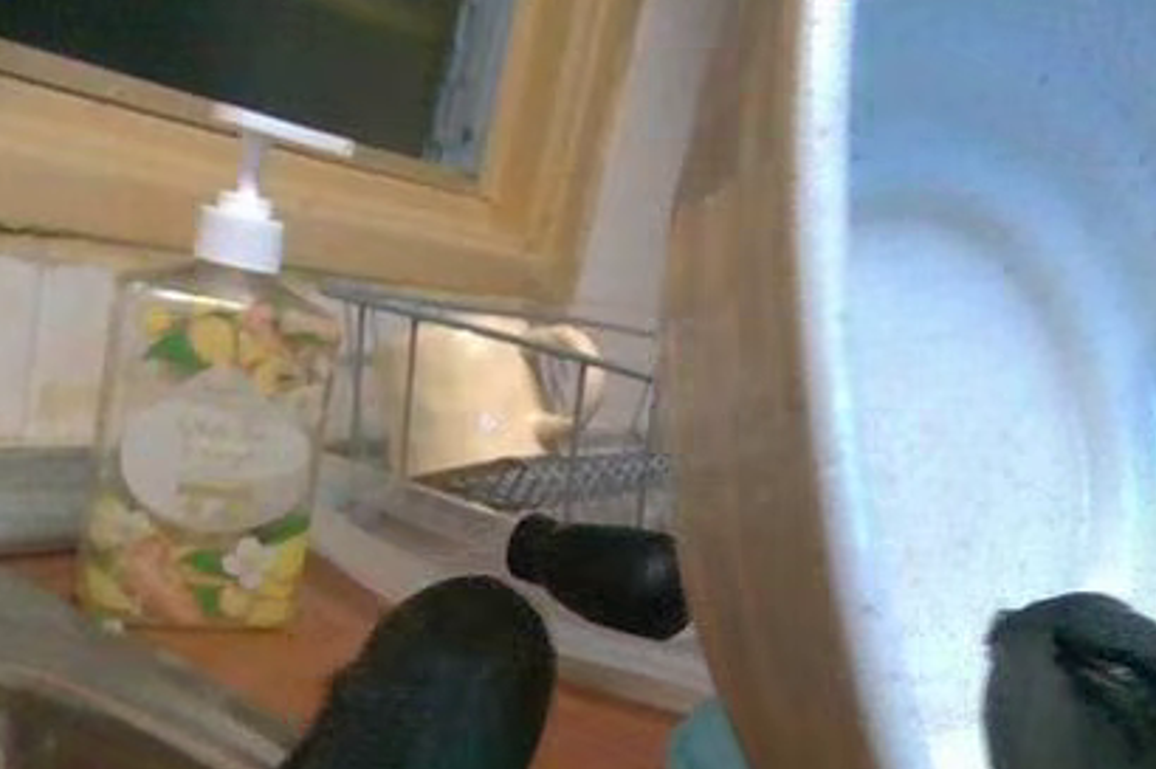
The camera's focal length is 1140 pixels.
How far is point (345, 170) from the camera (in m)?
0.65
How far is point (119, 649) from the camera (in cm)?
37.2
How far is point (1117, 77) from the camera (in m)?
0.16
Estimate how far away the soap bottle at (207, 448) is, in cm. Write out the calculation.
Real span ≈ 17.3 cm
Endpoints: (179, 622), (257, 139)
Span in pixels = sqrt((257 - 179)^2 + (622 - 139)^2) = 489 px
Depth = focal length * real span / span in pixels = 1140 * 17.3 / 489 = 40.3 cm
